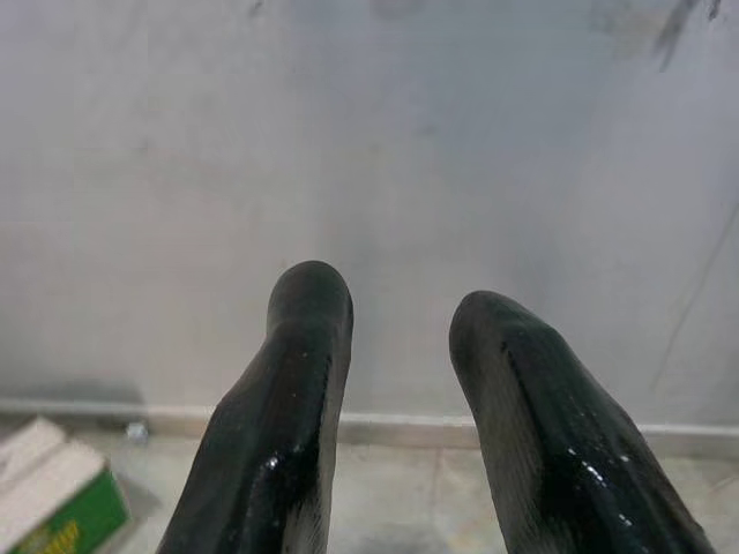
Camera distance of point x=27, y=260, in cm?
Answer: 80.8 cm
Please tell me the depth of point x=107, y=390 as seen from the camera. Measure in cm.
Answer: 94.1 cm
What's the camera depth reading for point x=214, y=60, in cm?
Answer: 63.4 cm
